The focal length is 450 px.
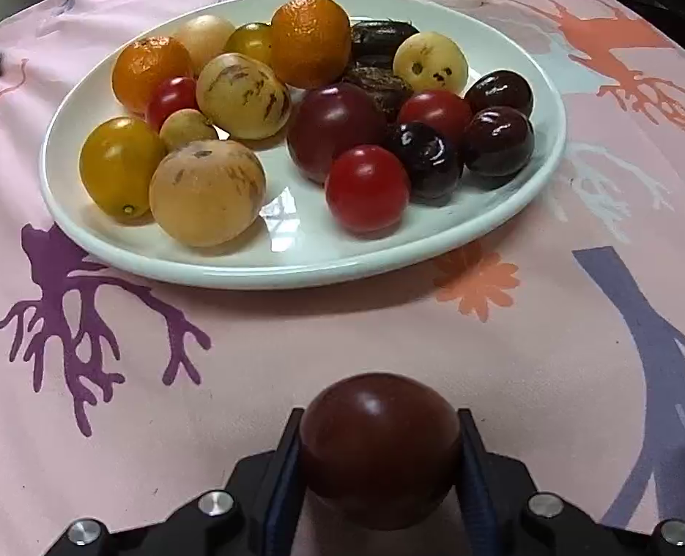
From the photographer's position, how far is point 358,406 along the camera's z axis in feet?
0.316

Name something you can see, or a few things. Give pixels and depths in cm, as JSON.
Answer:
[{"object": "dark red plum", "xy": [379, 452], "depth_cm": 9.1}]

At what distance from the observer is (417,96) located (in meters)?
0.183

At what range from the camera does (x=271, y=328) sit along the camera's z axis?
0.149 metres

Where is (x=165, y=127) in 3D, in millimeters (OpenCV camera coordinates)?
(-78, -66, 178)

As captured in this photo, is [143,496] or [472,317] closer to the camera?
[143,496]

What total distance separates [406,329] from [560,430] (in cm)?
6.2

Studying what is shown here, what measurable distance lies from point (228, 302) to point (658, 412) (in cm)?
16.1

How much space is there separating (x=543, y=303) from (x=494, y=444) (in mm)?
58

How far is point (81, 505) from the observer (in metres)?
0.117

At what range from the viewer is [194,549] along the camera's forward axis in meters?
0.064

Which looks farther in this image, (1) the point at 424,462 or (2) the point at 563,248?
(2) the point at 563,248

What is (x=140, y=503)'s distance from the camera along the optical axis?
0.389 feet

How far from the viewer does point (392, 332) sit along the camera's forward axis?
5.91 inches

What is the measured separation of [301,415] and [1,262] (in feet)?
0.581

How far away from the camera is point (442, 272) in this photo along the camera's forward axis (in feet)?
0.538

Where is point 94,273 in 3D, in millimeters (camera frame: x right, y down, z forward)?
(-102, -3, 164)

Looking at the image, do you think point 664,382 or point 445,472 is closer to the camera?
point 445,472
